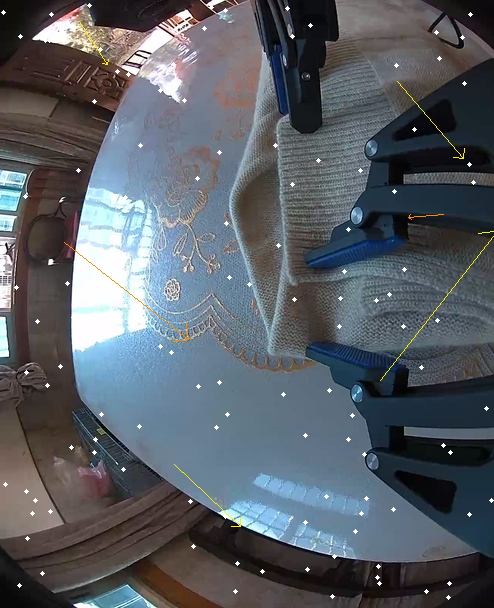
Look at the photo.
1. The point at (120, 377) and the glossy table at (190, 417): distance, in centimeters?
Best guess: 13.8 cm.
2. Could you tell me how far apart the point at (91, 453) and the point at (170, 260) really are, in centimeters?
That's roughly 174.4 cm.
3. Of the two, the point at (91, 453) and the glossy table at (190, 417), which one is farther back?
The point at (91, 453) lies farther out.
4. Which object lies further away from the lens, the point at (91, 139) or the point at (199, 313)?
The point at (91, 139) is further.
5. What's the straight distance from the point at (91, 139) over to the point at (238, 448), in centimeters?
Somewhere around 263.9 cm.
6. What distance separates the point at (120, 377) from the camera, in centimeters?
Maybe 27.1 cm.
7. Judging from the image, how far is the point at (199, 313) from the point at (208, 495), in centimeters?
My estimate is 21.3 cm.
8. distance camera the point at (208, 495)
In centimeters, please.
It's 20.2 cm away.
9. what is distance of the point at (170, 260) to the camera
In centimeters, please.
About 20.9 cm from the camera.
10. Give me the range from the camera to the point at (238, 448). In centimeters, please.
Roughly 17.7 cm from the viewpoint.
